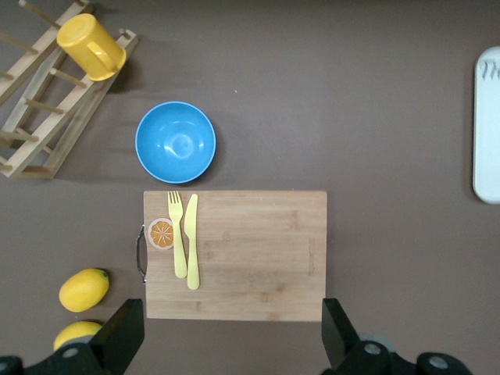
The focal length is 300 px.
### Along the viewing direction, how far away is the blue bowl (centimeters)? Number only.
53.6

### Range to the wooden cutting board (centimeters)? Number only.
54.2

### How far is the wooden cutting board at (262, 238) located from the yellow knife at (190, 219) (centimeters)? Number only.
13.4

